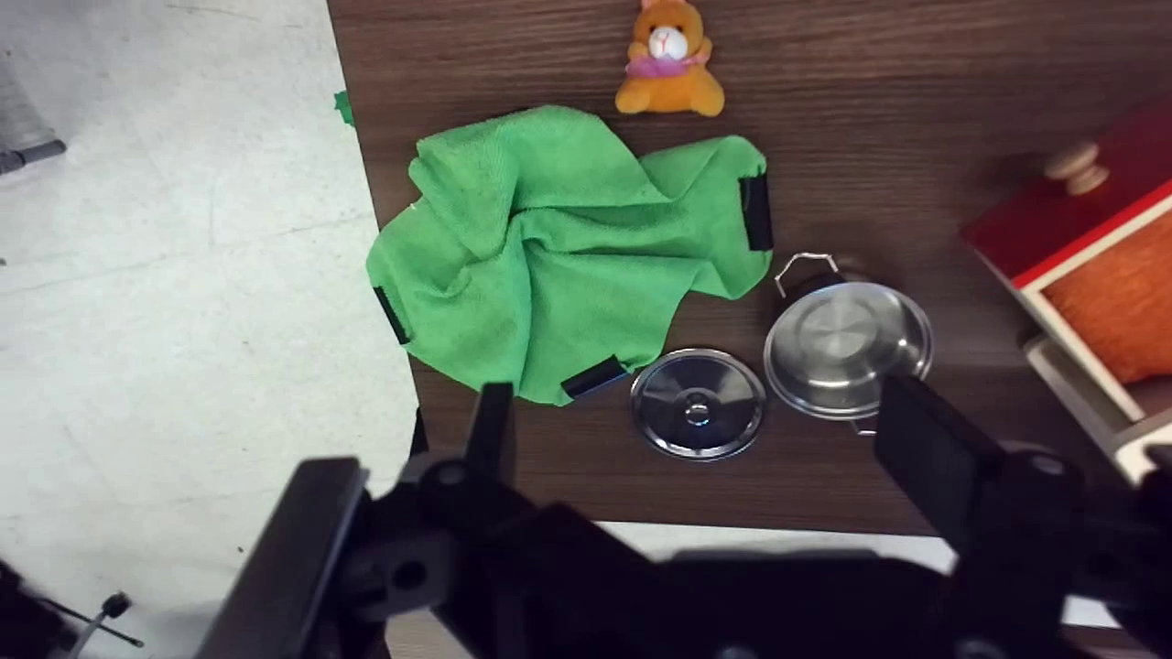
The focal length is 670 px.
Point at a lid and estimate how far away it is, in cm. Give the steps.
Location: (699, 389)
Opposite edges: (631, 404), (765, 404)
Size in the image = 765 - 631 = 134 px
Actual size ~ 9.6 cm
Distance = focal length * actual size / size in the image = 670 * 9.6 / 134 = 48.0 cm
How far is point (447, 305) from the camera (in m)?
0.474
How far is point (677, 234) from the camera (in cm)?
42.2
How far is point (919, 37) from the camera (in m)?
0.357
